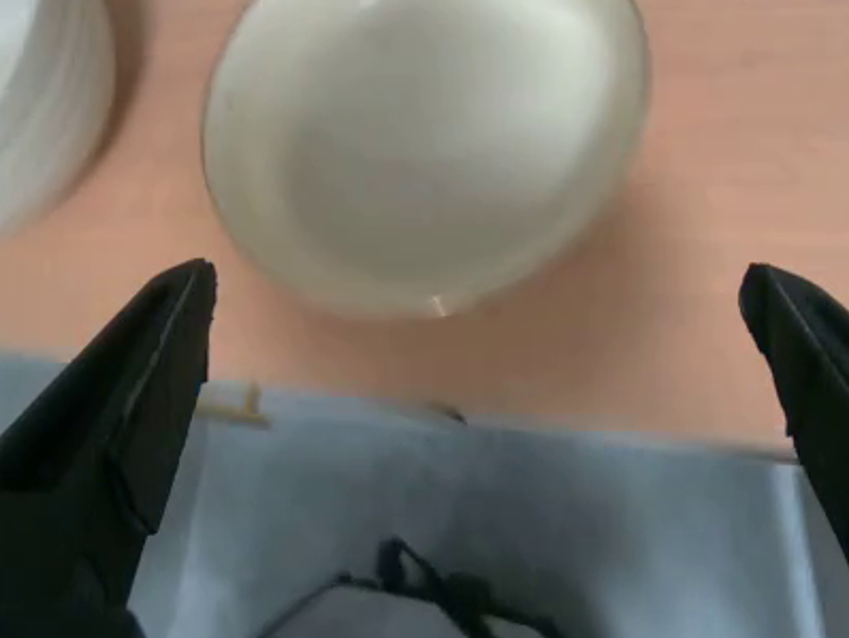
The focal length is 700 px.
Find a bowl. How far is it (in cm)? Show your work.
Location: (429, 82)
Opposite edges: (203, 118), (643, 118)
Size in the image = 643 - 203 = 440 px
Actual size ≈ 16.3 cm
Depth = focal length · actual size / size in the image = 700 · 16.3 / 440 = 25.9 cm
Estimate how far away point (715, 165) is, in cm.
22.8
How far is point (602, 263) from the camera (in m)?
0.23
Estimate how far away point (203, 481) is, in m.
1.08
